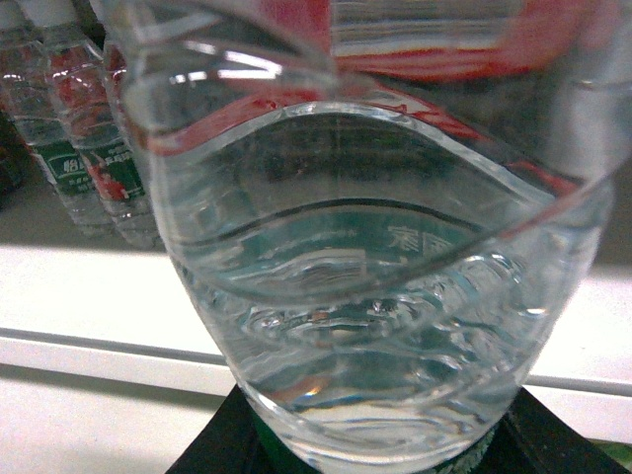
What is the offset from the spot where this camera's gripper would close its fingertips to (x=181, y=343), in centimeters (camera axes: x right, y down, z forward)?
(-12.0, 5.4, 20.6)

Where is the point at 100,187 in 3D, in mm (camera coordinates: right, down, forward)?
(-208, -55, 366)

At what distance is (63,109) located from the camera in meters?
0.326

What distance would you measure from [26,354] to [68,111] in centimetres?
21.2

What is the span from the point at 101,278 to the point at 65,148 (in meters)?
0.128

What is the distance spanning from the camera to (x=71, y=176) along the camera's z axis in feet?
1.262

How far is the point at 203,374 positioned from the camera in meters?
0.298

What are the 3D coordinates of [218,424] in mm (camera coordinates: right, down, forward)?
(-18, 31, 68)

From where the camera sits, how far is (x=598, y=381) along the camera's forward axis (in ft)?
0.769

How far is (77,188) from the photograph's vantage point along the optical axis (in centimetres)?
39.3

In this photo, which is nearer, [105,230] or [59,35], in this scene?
[59,35]

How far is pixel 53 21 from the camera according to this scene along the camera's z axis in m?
0.298

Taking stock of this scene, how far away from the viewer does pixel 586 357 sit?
0.812ft

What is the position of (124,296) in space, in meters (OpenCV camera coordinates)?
(-0.181, 0.047, 0.358)

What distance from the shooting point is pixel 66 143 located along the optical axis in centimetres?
36.7

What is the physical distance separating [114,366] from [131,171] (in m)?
0.173

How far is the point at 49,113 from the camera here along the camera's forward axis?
351 mm

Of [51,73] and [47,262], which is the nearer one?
[51,73]

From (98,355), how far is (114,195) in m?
0.147

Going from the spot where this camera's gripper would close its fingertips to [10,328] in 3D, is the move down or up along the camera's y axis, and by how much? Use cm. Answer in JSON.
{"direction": "down", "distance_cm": 4.9}

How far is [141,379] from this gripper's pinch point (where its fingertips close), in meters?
0.281

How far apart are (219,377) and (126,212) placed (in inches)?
7.64
